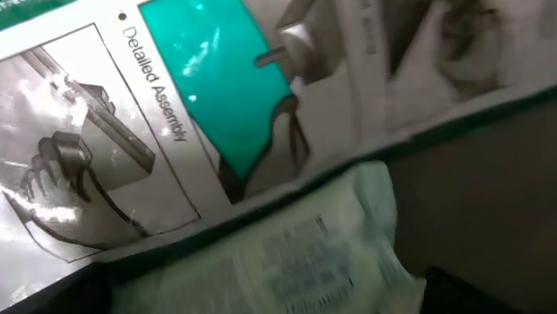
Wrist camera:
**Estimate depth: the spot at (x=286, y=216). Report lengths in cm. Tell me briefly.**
Relative to the camera, the spot at (x=286, y=216) sits at a depth of 8.9 cm.

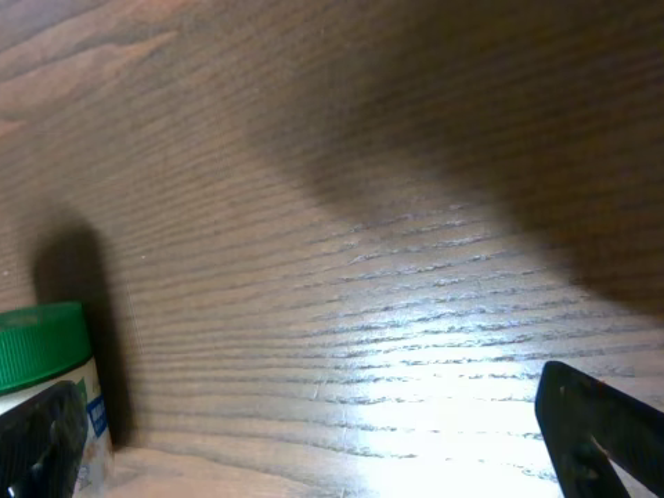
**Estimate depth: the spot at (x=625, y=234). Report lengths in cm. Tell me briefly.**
Relative to the camera, the spot at (x=625, y=234) sits at a depth of 12.1 cm.

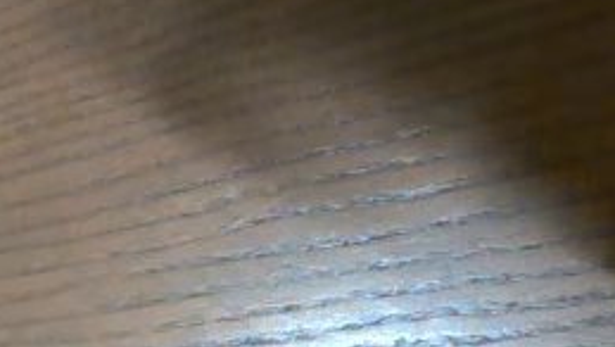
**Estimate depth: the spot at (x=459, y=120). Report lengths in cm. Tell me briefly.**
Relative to the camera, the spot at (x=459, y=120) sits at a depth of 13.7 cm.

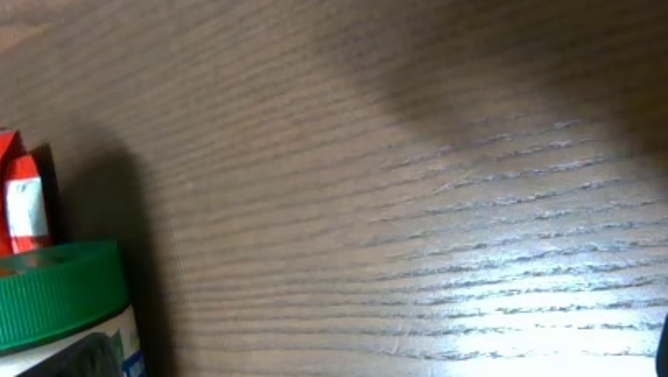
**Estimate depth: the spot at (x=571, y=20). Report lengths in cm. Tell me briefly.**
Relative to the camera, the spot at (x=571, y=20) sits at a depth of 12.2 cm.

